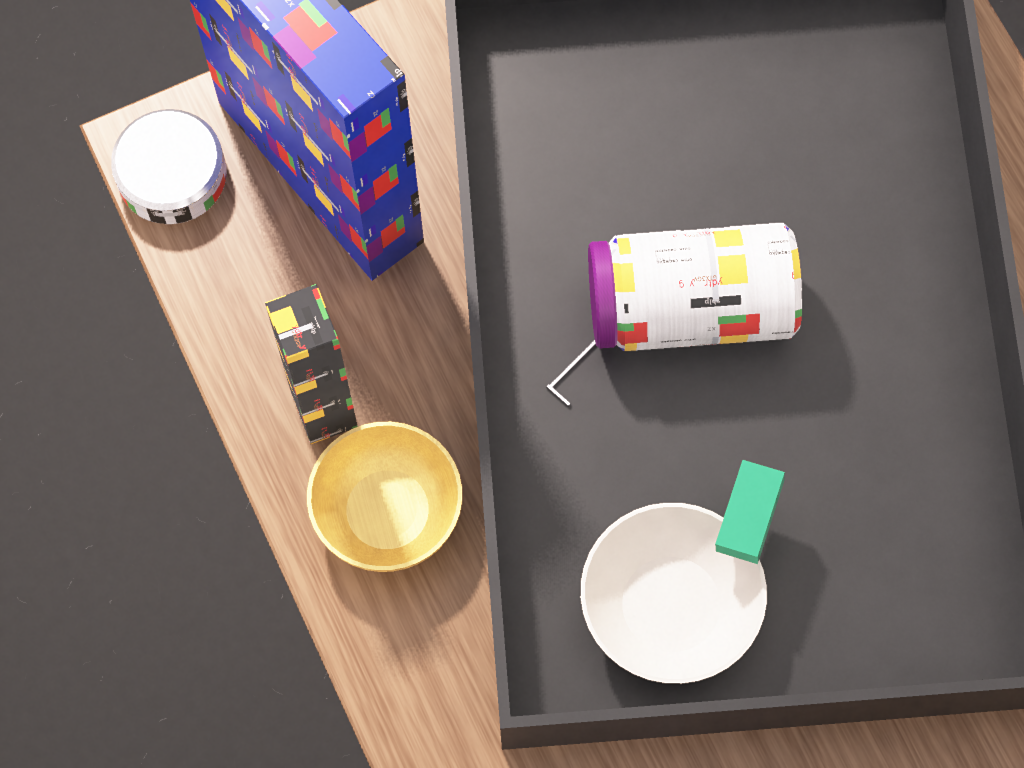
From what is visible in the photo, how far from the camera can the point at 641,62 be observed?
1.913 metres

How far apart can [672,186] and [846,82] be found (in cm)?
16.4

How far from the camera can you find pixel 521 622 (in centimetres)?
176.3

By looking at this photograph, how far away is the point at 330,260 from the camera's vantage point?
6.113 ft

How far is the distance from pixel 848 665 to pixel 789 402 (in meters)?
0.203

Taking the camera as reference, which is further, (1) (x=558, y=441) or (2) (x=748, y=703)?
(1) (x=558, y=441)

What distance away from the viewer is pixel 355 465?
1.795 metres

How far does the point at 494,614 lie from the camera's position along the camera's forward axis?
1691mm

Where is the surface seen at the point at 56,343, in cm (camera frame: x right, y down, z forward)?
(-50.8, -4.5, 271.8)

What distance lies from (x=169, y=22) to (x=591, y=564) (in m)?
1.323

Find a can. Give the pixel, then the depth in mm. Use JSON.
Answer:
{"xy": [169, 166], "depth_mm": 1853}

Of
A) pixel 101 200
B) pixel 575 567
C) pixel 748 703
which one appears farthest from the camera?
pixel 101 200

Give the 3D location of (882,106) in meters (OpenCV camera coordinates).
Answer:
(0.289, -0.216, 1.898)

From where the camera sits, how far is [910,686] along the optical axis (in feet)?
5.483

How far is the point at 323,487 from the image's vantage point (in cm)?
178.0

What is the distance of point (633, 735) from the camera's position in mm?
1723

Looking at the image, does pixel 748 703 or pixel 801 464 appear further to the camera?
pixel 801 464

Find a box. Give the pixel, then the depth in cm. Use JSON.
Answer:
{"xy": [321, 116], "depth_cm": 164.0}

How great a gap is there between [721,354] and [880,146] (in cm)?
21.4
